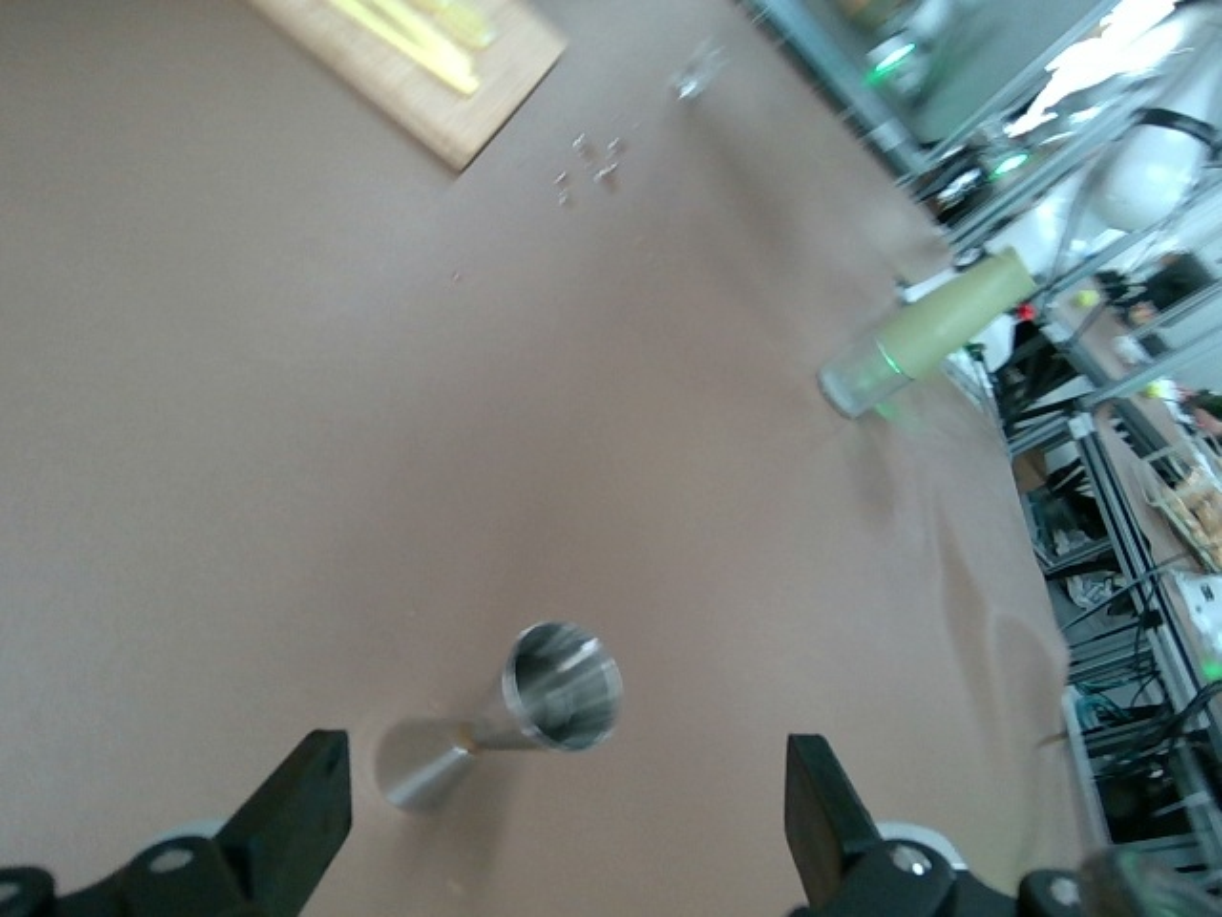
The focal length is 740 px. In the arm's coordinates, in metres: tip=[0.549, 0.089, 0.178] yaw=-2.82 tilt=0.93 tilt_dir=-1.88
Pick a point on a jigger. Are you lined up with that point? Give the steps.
Jigger: pixel (554, 702)
Spot straight below the gripper: (294, 853)
Offset right in the image ≈ 0.060 m
Offset up in the image ≈ 0.048 m
Image right, in the arm's axes = (cos(yaw), sin(yaw)) = (cos(-2.82), sin(-2.82)) = (-0.949, -0.316)
Image up, in the arm's axes = (-sin(yaw), cos(yaw)) = (0.316, -0.949)
Move = offset right × image right + offset up × image up = 0.060 × (-0.949, -0.316) + 0.048 × (0.316, -0.949) = (-0.042, -0.065) m
Target = tip + move = (0.549, 0.089) + (-0.042, -0.065) = (0.507, 0.024) m
Distance to move = √((-0.042)² + (-0.065)²) = 0.077 m
Lined up (within 0.02 m)? 0.077 ≥ 0.02, so no
